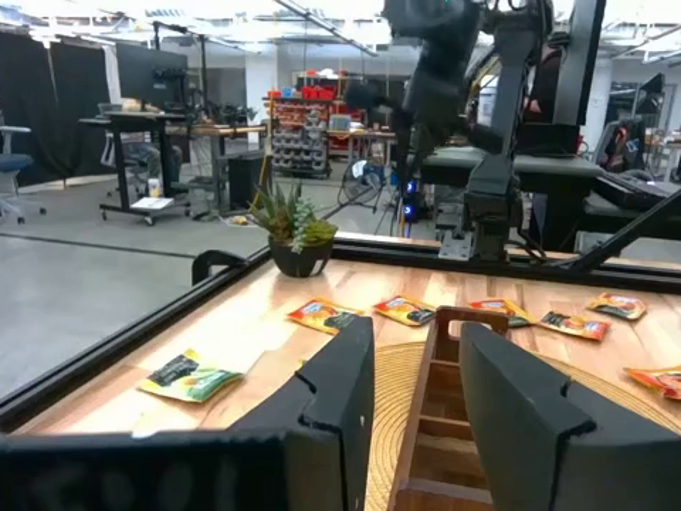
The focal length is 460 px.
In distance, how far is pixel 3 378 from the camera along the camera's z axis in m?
1.755

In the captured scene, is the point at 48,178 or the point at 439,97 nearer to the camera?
the point at 439,97

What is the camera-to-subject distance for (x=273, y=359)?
543 millimetres

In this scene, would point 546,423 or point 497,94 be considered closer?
point 546,423

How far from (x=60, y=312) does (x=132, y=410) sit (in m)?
2.045

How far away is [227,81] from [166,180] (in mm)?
1218

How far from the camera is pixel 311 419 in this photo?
0.062 meters

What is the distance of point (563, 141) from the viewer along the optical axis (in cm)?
133.6

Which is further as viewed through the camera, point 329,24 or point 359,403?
point 329,24

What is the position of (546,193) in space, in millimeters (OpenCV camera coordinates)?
(546, -163, 1170)

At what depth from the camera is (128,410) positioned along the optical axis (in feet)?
1.533

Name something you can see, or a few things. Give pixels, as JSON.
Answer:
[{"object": "tray", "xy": [444, 388]}]

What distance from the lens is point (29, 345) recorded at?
195.6 centimetres

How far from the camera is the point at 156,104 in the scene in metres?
4.212

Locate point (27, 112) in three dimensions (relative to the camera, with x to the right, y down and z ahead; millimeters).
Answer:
(-2655, -1215, 4145)

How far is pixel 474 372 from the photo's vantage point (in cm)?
9.1

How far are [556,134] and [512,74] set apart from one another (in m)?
0.820

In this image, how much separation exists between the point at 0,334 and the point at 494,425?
2457mm
